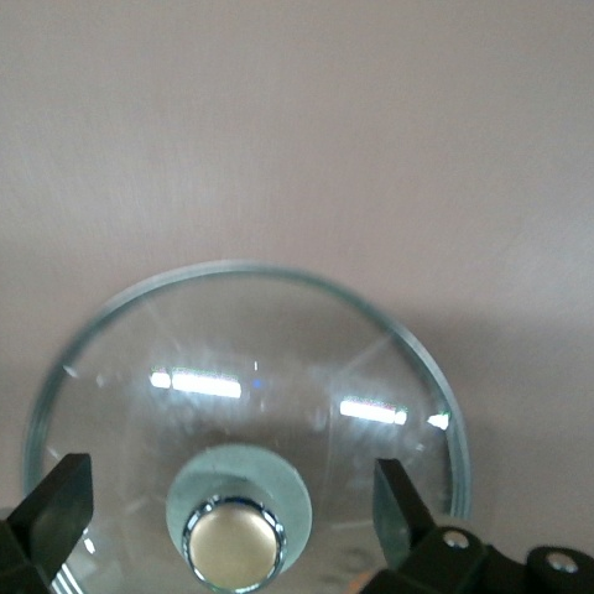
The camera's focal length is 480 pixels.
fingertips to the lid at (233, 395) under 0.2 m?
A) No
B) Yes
B
